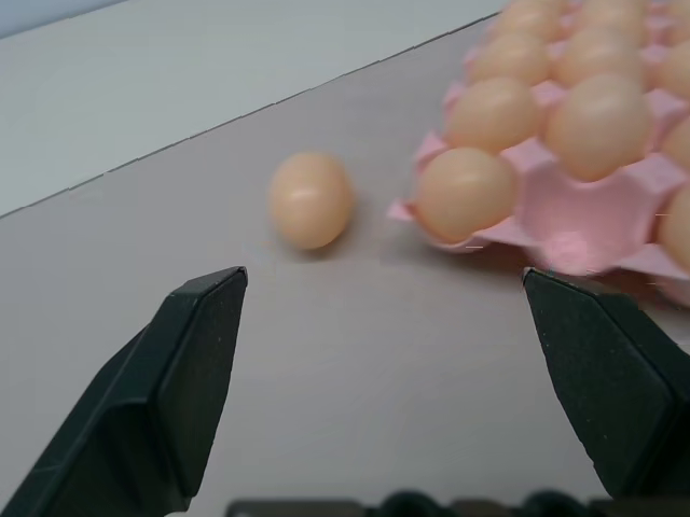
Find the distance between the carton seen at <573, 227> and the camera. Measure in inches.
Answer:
6.4 inches
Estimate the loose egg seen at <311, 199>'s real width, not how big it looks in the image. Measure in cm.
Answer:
3.7 centimetres
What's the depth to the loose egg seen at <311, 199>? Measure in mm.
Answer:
173 millimetres
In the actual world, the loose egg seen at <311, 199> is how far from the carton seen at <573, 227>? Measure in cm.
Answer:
10.3 centimetres
